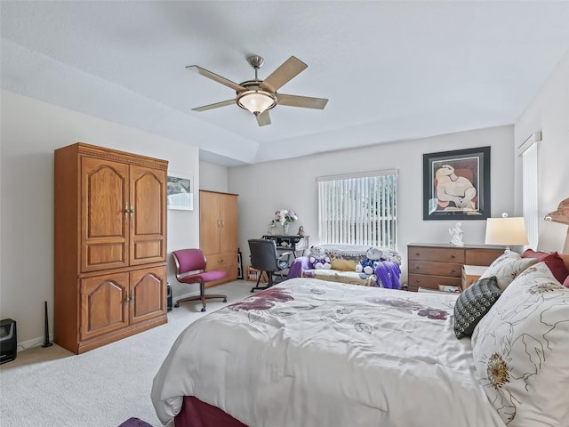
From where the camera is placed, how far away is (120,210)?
306 centimetres

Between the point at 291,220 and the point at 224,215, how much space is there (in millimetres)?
1387

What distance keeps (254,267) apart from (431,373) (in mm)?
4127

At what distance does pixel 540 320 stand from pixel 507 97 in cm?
319

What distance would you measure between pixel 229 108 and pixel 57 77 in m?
1.82

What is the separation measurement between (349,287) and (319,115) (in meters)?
2.58

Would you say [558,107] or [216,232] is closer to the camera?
[558,107]

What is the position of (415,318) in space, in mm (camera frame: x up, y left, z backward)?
(-622, -775, -1619)

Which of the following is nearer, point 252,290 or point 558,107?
point 558,107

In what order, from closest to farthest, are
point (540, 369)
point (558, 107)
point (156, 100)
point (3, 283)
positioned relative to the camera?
point (540, 369)
point (558, 107)
point (3, 283)
point (156, 100)

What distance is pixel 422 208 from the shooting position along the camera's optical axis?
437cm

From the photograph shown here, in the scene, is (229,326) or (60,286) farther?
(60,286)

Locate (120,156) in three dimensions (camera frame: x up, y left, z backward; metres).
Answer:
(0.64, 1.83, -3.06)

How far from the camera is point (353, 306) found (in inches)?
73.4

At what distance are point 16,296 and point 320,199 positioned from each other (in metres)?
4.42

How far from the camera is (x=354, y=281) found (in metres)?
3.99

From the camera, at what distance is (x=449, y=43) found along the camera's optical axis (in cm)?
226

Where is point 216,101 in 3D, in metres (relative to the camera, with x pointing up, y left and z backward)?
(1.40, 0.85, -3.43)

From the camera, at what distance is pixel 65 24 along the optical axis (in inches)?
82.7

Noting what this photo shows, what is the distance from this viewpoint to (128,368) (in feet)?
7.89

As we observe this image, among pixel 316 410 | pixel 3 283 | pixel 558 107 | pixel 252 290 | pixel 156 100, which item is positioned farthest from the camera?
pixel 252 290

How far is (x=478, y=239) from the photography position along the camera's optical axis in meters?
4.01

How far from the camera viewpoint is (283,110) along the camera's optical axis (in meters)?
3.86
